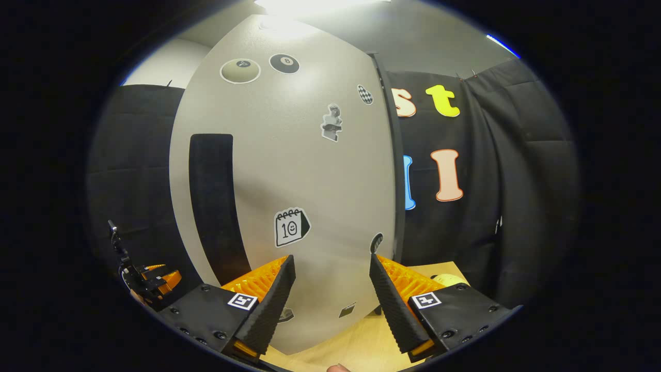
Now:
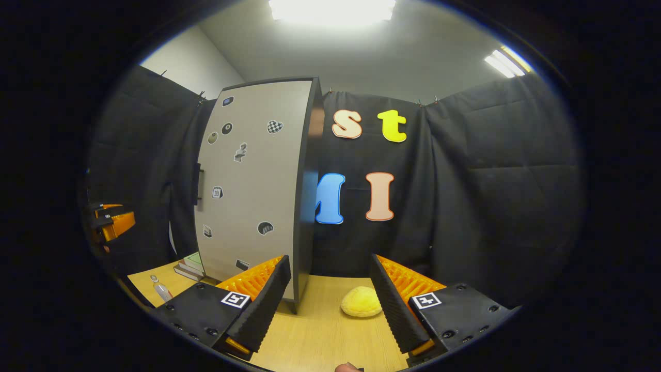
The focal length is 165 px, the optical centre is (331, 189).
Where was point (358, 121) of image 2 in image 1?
[409, 98]
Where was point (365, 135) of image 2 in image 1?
[420, 112]
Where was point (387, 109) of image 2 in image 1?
[433, 85]
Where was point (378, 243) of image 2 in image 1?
[448, 226]
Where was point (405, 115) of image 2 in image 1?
[451, 90]
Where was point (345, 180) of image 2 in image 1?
[412, 161]
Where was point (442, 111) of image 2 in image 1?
[485, 84]
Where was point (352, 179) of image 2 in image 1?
[418, 159]
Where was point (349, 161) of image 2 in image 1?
[411, 140]
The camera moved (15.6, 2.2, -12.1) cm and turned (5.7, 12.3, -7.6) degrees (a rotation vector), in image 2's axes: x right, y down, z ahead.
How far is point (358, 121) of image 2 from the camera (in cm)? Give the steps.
Same point in image 1: (409, 98)
Lens distortion: too large to triangulate
Depth by eye ≈ 98.9 cm
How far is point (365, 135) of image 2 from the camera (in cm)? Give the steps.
Same point in image 1: (420, 112)
Lens distortion: too large to triangulate
Depth by eye ≈ 97.6 cm
